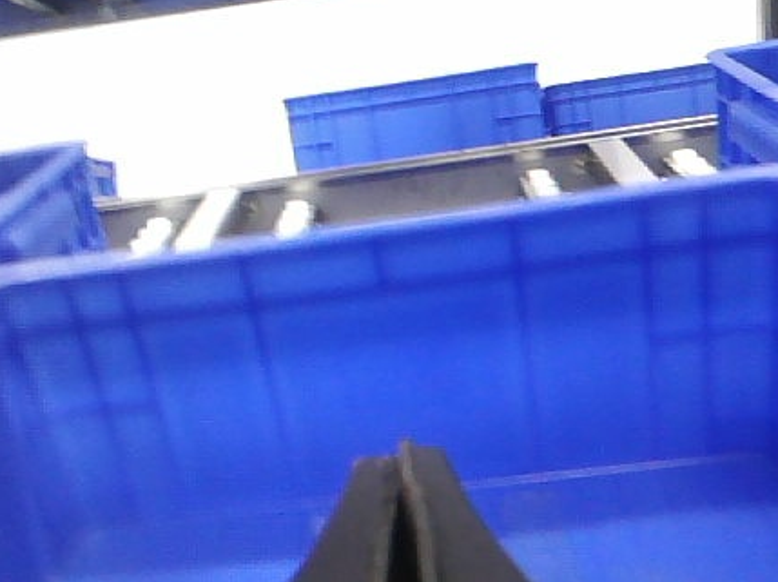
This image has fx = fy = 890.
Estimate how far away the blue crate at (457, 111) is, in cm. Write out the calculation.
Real span ≈ 42.2 cm
Opposite edges: (293, 135), (539, 100)
Span in pixels = √((539 − 293)² + (135 − 100)²) = 248 px
Depth = focal length × real span ÷ span in pixels = 890 × 42.2 ÷ 248 = 151.4 cm
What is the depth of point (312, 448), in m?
0.50
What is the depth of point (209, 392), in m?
0.49
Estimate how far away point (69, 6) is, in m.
2.05
